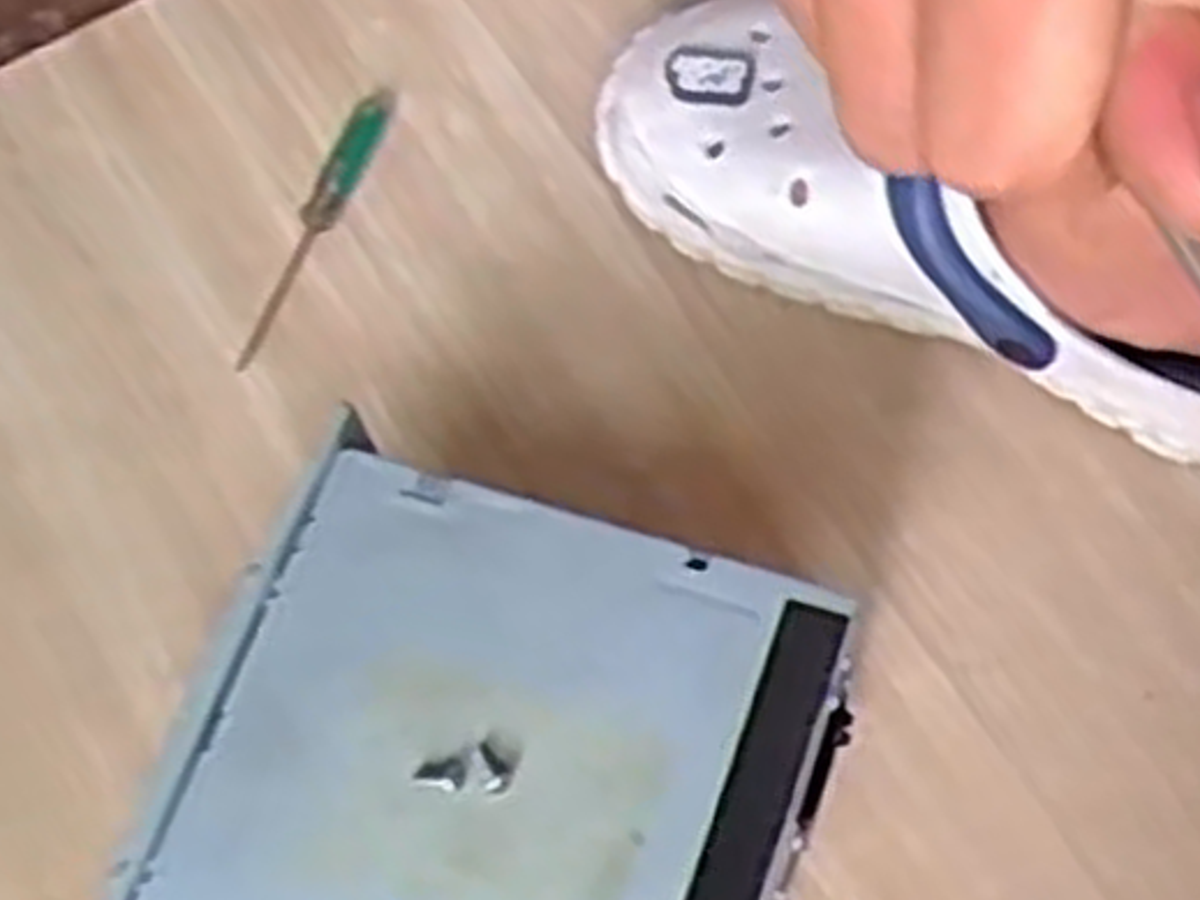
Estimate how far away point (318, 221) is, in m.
0.59
